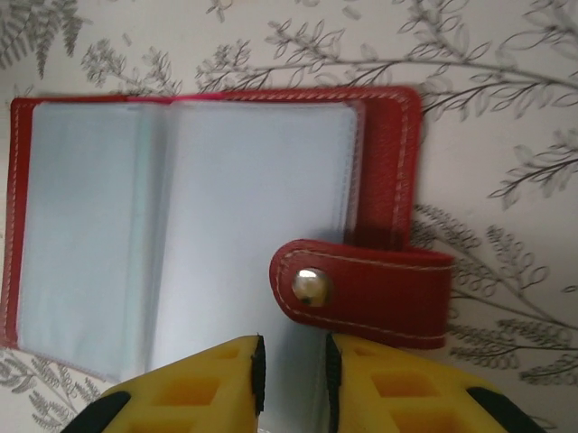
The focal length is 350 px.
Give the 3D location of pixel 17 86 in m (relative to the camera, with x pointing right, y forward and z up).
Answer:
(-0.123, 0.157, 0.059)

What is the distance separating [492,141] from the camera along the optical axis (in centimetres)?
8.7

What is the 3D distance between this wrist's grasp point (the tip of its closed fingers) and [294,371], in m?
0.007

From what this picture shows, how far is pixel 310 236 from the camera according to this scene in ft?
0.309

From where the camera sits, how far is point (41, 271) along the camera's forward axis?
5.29 inches

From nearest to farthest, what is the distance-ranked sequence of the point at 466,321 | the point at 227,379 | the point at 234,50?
the point at 227,379
the point at 466,321
the point at 234,50

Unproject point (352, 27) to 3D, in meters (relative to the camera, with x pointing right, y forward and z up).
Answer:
(0.017, 0.100, 0.054)

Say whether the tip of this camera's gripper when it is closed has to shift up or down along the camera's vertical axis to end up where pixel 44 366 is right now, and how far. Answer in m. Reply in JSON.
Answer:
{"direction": "down", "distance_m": 0.028}

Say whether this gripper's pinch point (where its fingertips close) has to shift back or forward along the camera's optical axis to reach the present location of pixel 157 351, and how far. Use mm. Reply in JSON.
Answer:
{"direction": "forward", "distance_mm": 20}

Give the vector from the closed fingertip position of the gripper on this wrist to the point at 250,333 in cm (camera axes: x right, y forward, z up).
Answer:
(-1.3, 0.7, 0.2)

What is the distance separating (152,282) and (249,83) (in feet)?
0.236

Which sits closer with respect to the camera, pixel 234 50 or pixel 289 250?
pixel 289 250

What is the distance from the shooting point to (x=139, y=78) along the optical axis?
13.0cm

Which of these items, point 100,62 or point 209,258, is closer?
point 209,258

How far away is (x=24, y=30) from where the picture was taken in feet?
0.509

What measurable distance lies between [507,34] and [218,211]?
88mm

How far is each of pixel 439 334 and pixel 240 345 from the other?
4.6 cm

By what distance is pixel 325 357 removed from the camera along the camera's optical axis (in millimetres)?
95

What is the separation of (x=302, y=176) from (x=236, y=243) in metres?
0.027

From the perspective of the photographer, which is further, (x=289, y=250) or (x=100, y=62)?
(x=100, y=62)

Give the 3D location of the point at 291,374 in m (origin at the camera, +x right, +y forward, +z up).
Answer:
(0.000, 0.097, -0.044)

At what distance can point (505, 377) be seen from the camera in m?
0.085

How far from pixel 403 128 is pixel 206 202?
0.059 meters

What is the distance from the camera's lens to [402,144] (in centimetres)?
8.9

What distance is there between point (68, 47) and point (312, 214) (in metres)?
0.131

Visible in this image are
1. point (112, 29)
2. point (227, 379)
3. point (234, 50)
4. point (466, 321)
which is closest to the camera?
point (227, 379)

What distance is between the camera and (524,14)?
0.085m
